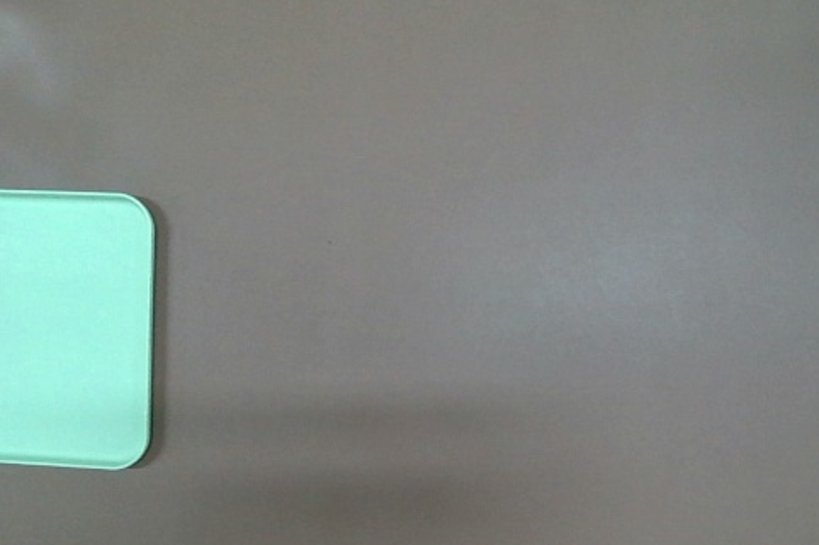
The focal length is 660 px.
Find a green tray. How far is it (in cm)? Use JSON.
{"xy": [36, 280], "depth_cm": 63.4}
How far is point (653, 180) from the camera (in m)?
0.596
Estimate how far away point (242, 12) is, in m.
0.615
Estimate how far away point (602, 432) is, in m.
0.608
